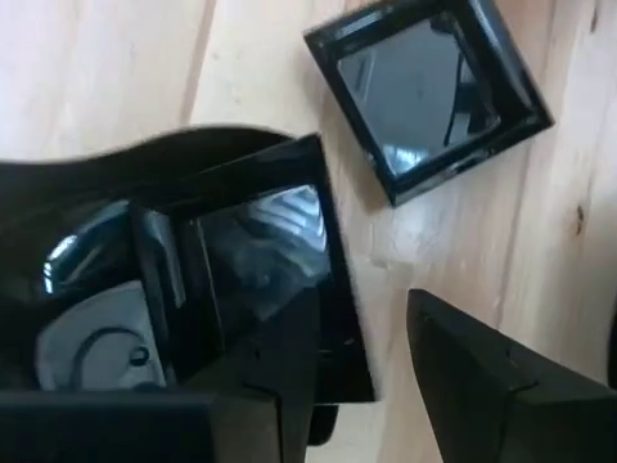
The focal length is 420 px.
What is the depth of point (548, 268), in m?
0.15
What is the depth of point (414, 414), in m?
0.15
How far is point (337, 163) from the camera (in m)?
0.15
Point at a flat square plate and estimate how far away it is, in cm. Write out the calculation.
Position in the image: (428, 89)
Edge pixels: (349, 121), (510, 37)
Span in pixels = sqrt((510 - 349)^2 + (121 - 37)^2) = 182 px
Physical span ≈ 6.1 cm
Distance from the camera = focal length * physical span / span in pixels = 420 * 6.1 / 182 = 14.1 cm
